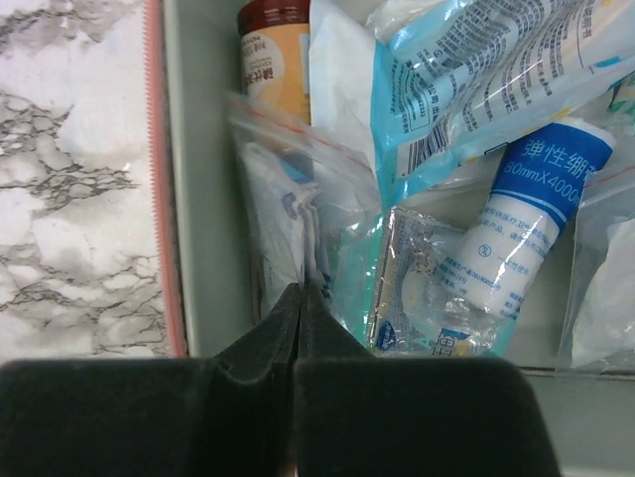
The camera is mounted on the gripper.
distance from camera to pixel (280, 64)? 6.2 in
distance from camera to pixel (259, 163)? 5.9 in
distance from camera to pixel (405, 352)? 7.5 in
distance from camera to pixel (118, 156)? 8.9 in
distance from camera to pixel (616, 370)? 7.9 in
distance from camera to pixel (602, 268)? 5.9 in
